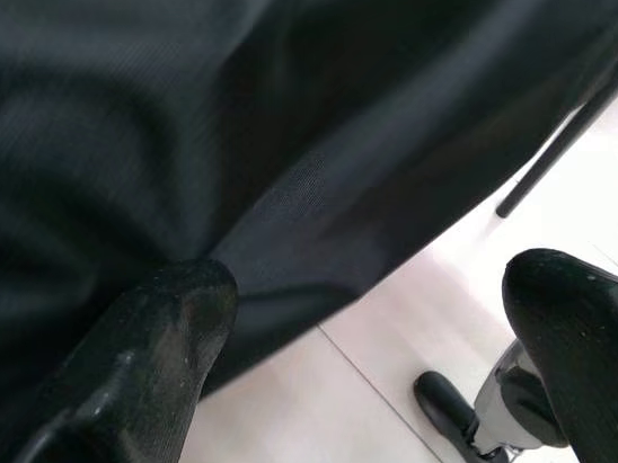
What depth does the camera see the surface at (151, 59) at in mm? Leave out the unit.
73
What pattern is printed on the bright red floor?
The floor isn't red; it is a pale, whitish colour with thin lines between the tiles.
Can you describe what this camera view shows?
A large piece of dark fabric fills the upper left of the view, with a pale tiled floor beyond it. Two dark gripper fingers reach in from the lower left and the right edge. A thin dark leg or pole stands at the upper right, and a shiny metallic object with a black part sits on the floor at the lower right.
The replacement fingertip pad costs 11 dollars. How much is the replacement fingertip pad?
The replacement fingertip pad costs 11 dollars.
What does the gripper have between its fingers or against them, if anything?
Possibly touching the dark fabric
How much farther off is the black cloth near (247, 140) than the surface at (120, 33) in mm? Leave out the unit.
20
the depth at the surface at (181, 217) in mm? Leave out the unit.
86
